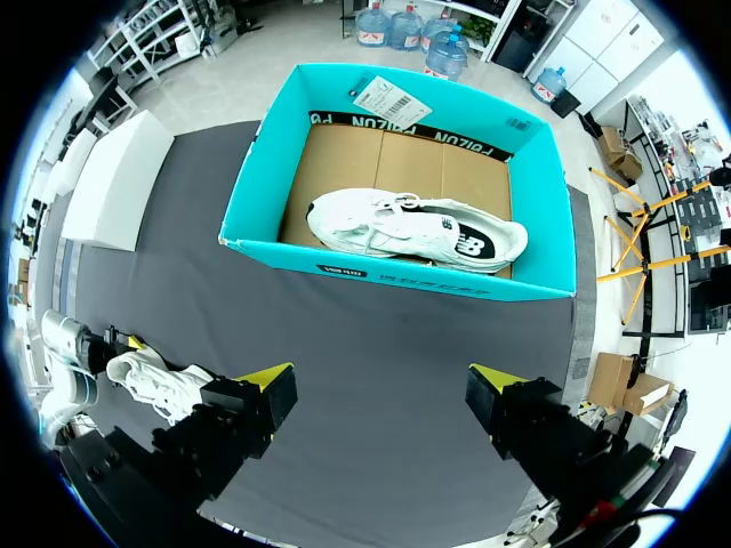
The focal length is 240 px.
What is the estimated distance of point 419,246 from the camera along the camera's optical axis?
0.886 ft

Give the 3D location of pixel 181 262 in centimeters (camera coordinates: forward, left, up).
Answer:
(33.0, 37.7, 3.5)

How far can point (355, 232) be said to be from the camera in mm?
284

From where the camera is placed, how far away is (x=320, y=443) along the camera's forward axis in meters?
0.32

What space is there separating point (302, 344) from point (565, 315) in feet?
1.65

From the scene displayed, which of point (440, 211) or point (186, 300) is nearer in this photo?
point (440, 211)

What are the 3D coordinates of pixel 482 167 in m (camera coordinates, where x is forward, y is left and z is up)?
(0.393, -0.190, 0.217)

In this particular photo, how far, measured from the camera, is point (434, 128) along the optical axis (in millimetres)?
353

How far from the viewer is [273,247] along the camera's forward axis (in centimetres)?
20.0

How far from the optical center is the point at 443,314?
36.4 cm

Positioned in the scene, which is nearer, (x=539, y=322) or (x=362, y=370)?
(x=362, y=370)

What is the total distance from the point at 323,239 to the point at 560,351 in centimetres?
48.9

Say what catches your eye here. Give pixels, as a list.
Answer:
- teal shoebox (388, 268)

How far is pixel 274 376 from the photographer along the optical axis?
0.274 feet

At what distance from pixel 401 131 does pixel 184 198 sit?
1.482ft

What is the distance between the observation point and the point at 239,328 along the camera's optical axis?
331mm

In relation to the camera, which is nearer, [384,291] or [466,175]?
[384,291]

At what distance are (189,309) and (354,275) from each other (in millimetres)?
316
